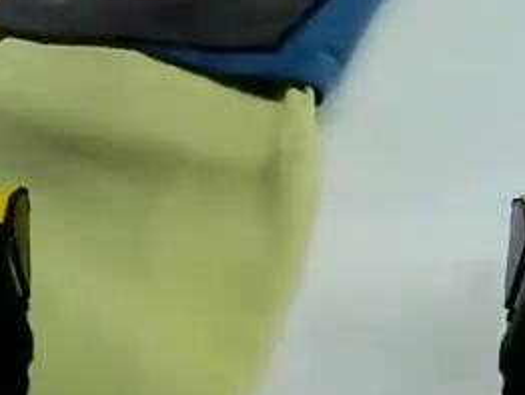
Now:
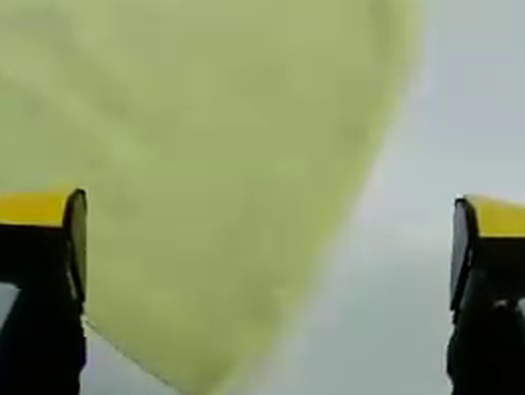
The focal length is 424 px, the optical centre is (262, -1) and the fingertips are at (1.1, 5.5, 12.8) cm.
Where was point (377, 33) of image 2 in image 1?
[270, 193]
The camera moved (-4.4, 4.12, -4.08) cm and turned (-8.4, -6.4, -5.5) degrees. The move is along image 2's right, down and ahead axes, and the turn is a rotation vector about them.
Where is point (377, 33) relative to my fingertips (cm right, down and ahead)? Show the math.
In image 1: (270, 193)
Lens distortion: too large to triangulate
Depth ≈ 20.4 cm
Right of the camera ≈ 5.7 cm
Down from the camera ≈ 1.6 cm
From the fingertips = (right, down, depth) - fingertips = (5.7, 1.6, 20.4) - (1.1, 5.5, 12.8) = (4.6, -3.9, 7.6) cm
Between the fingers? no
